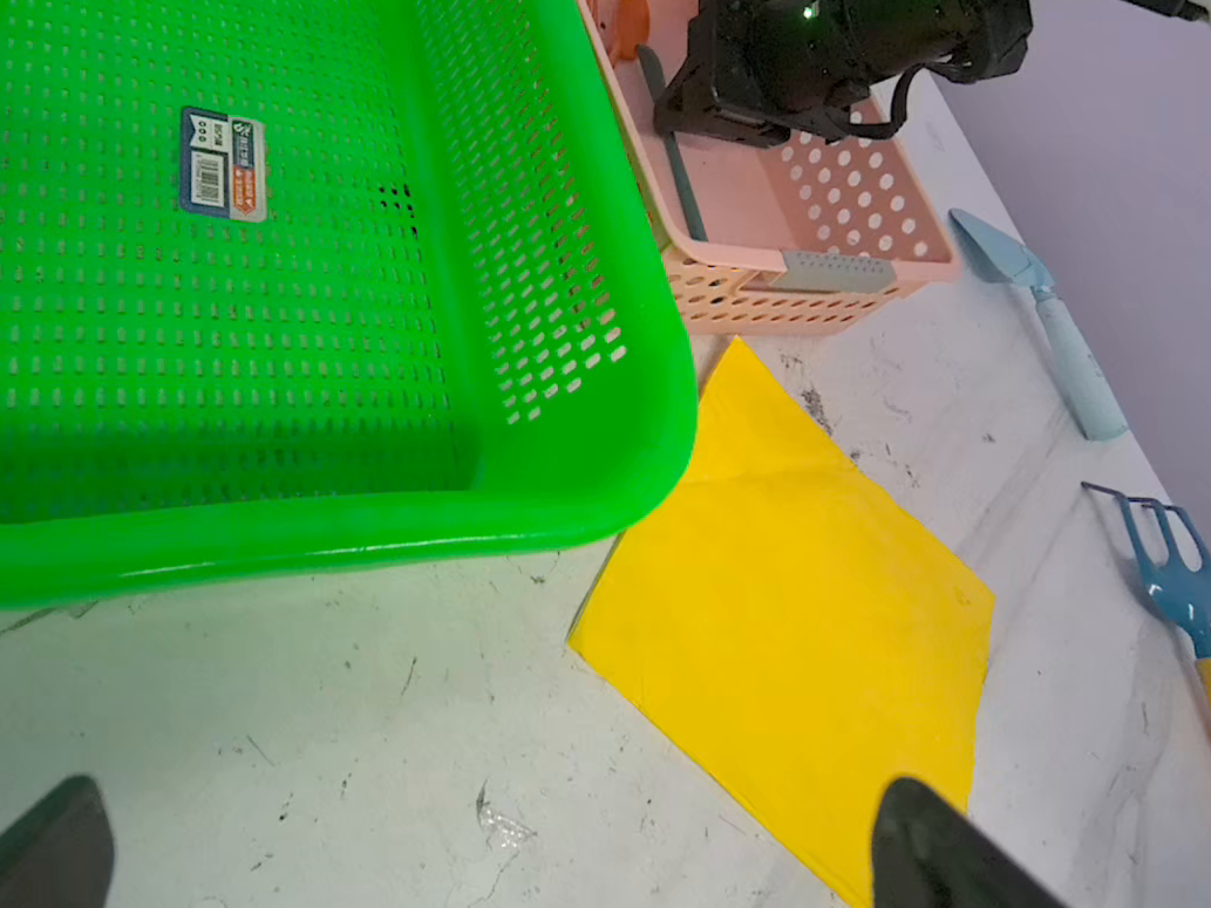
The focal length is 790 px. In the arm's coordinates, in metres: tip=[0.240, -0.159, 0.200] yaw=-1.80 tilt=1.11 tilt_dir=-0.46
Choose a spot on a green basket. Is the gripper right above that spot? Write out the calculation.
Green basket: pixel (0, 383)
Spot straight below the gripper: (229, 905)
Gap right in the image ~ -0.100 m
Gap up in the image ~ 0.138 m
Image right, in the arm's axes = (cos(yaw), sin(yaw)) = (cos(-1.80), sin(-1.80)) = (-0.227, -0.974)
Image up, in the arm's axes = (-sin(yaw), cos(yaw)) = (0.974, -0.227)
Move = gap right * image right + gap up * image up = -0.100 * (-0.227, -0.974) + 0.138 * (0.974, -0.227) = (0.157, 0.066) m
New position = tip + move = (0.240, -0.159) + (0.157, 0.066) = (0.397, -0.093) m
Distance to move = sqrt(0.157**2 + 0.066**2) = 0.170 m
Lined up (within 0.02 m)? 0.170 >= 0.02, so no
